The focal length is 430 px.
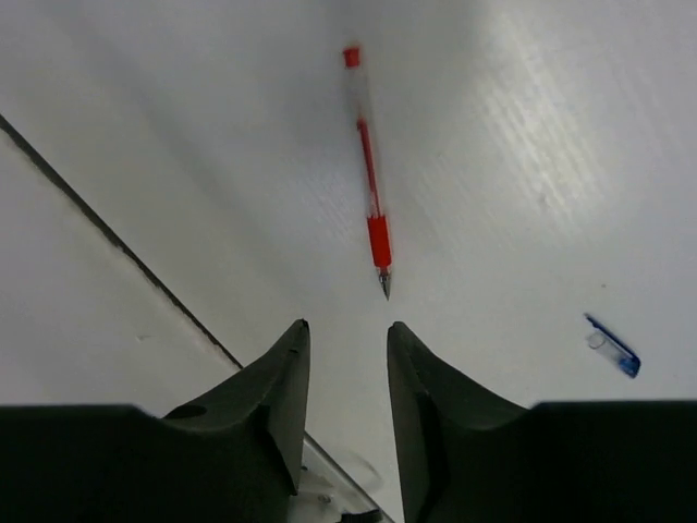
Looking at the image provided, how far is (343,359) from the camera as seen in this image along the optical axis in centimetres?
29.3

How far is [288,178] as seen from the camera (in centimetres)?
23.6

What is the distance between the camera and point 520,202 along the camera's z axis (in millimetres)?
221

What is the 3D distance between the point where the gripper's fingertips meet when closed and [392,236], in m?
0.104

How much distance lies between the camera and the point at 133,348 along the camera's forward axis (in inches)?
12.59

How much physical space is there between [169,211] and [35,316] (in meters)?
0.160

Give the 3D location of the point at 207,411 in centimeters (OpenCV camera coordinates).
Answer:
(-2.6, 2.5, 7.3)

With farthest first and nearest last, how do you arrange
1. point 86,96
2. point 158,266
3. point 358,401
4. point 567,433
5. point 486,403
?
1. point 358,401
2. point 158,266
3. point 86,96
4. point 486,403
5. point 567,433

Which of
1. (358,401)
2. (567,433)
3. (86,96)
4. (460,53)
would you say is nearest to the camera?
(567,433)

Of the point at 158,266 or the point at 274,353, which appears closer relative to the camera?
the point at 274,353

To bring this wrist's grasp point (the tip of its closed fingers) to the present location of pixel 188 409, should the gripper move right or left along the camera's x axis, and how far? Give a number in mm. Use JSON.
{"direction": "left", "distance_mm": 26}

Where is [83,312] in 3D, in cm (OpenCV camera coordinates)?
(-20.0, 3.3, 31.0)

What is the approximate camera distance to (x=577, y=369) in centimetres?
26.5

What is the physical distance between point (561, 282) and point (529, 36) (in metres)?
0.128

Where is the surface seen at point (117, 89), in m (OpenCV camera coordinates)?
(-0.129, -0.095, 0.228)

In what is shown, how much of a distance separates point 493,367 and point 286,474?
211mm

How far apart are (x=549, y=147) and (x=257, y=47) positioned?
14.9cm

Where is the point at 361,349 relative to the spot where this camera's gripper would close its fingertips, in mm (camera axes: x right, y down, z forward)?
(6, 33, 137)

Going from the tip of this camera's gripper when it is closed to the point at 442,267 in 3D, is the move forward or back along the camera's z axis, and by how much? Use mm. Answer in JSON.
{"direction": "forward", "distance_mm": 98}

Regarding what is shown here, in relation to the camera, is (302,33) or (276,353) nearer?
(276,353)

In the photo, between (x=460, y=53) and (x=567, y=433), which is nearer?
(x=567, y=433)

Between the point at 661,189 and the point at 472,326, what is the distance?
0.398ft

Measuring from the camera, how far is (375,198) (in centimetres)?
23.2

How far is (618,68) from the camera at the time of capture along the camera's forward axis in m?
0.185

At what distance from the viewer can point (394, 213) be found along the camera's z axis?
235 millimetres

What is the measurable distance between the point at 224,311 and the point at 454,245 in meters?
0.158

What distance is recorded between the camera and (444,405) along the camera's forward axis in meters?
0.076
